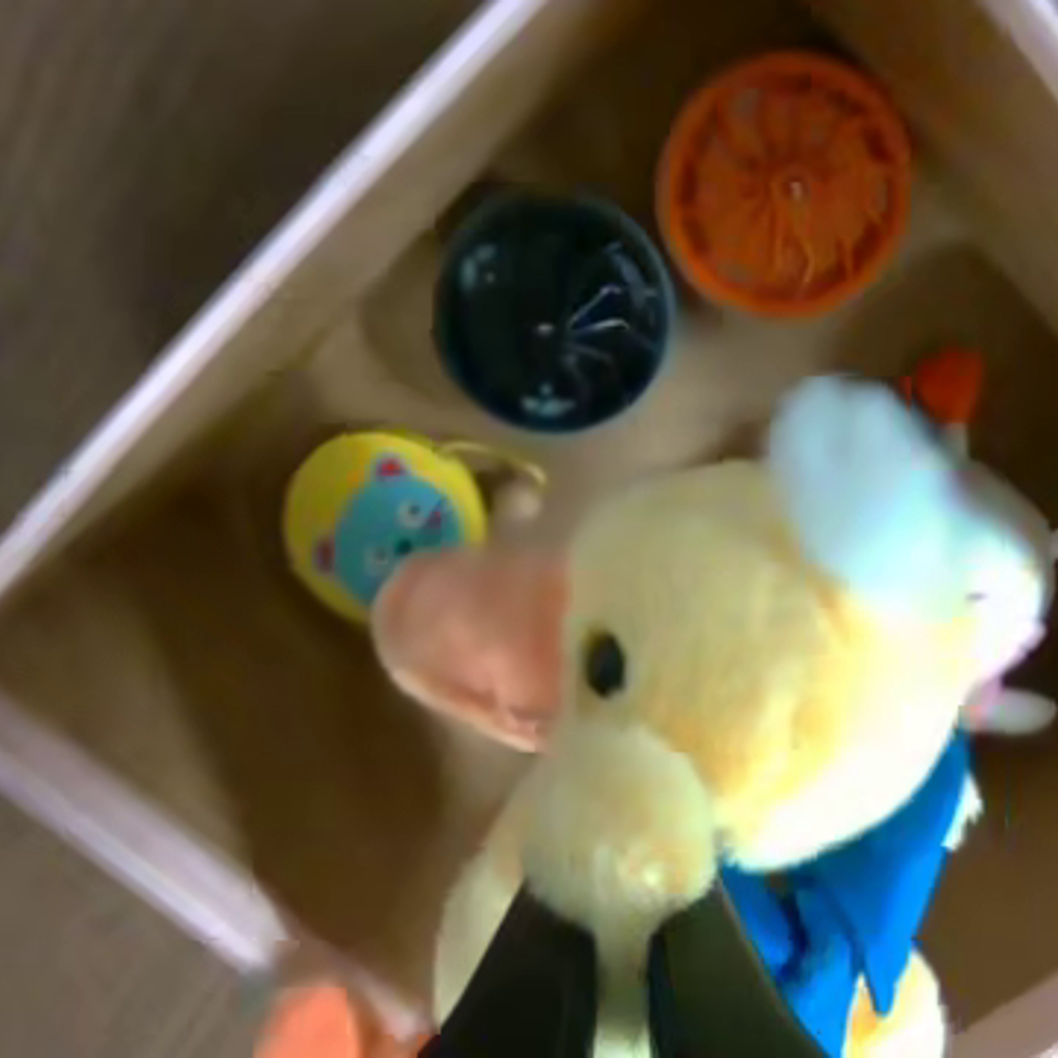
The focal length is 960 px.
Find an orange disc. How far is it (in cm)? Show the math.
Pixel: (783, 180)
Edges: (659, 185), (909, 185)
Size in the image = 909 - 659 = 250 px
Actual size: about 5.0 cm
Depth = focal length * actual size / size in the image = 960 * 5.0 / 250 = 19.2 cm
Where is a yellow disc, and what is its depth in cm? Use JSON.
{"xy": [383, 501], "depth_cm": 23.2}
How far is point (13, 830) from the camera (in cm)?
28.2
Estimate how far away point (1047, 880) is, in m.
0.196
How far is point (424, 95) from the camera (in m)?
0.117
